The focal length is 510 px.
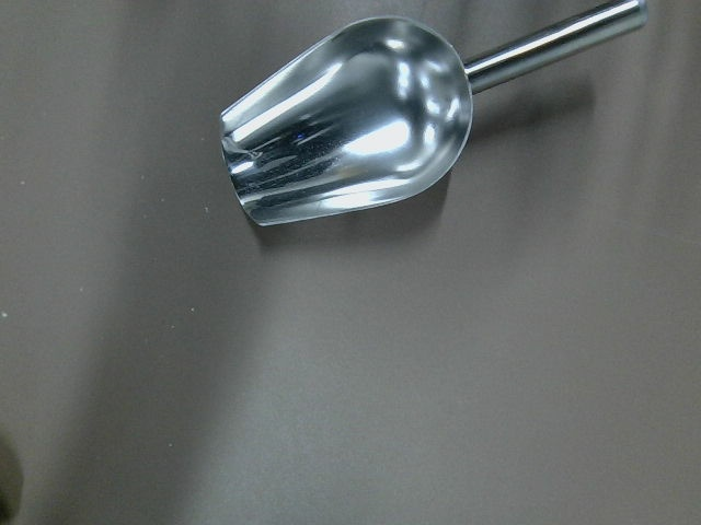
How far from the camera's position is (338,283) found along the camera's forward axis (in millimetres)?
313

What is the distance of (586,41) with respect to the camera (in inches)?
10.17

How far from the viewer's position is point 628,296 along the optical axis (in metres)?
0.313

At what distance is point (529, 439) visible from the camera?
0.316m

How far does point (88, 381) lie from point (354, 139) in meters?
0.222

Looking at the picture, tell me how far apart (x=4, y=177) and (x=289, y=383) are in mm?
218

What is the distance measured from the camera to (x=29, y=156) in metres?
0.312

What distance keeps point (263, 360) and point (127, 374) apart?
85 mm

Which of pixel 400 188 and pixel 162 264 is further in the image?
pixel 162 264

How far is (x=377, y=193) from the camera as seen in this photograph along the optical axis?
0.288m

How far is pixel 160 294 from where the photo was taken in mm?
314

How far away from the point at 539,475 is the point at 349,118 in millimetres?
248

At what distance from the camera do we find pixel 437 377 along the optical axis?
0.315m

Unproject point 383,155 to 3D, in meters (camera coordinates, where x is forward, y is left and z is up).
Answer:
(0.289, -0.018, 0.060)

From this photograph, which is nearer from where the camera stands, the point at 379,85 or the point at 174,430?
the point at 379,85

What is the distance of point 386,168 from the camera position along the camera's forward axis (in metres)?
0.289

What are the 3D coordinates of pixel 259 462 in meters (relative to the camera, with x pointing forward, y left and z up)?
(0.317, 0.058, -0.126)

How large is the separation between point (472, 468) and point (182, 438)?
0.183 m

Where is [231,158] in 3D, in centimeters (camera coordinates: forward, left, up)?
(30.3, 7.2, 6.2)

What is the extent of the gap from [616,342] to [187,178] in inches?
11.17
